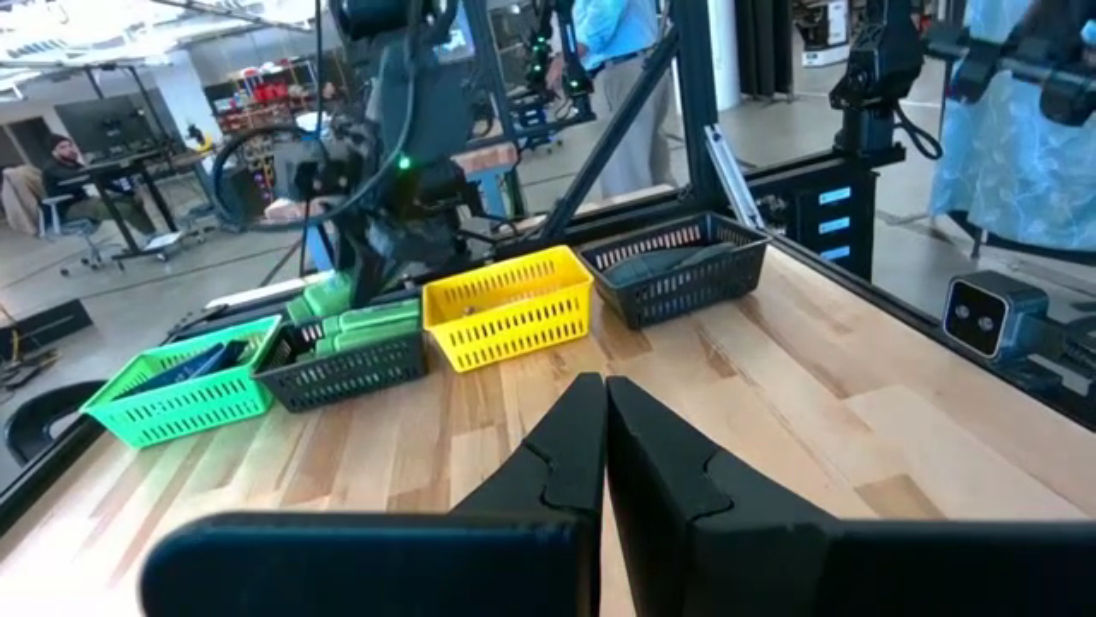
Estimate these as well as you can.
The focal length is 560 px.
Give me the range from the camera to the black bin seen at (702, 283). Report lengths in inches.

19.8 in

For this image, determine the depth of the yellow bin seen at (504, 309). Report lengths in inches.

18.9 in

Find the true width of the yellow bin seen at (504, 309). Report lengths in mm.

143 mm

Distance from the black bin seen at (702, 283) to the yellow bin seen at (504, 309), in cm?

18.1 cm

